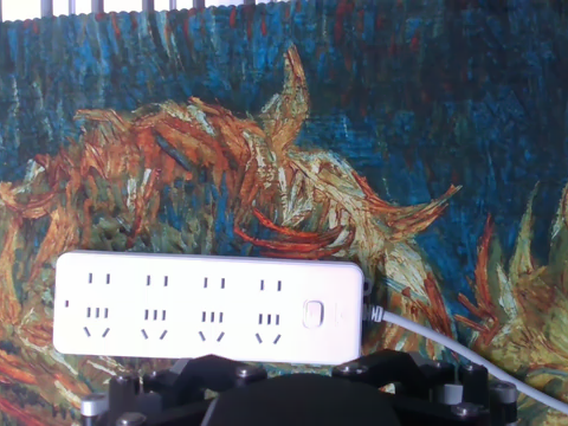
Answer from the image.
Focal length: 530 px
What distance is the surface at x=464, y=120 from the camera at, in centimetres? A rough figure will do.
39 cm.
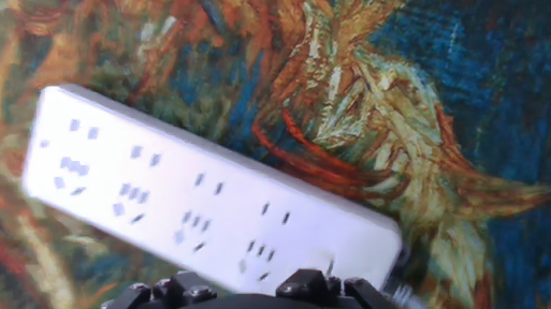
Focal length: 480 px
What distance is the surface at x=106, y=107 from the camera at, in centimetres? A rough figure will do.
28 cm.
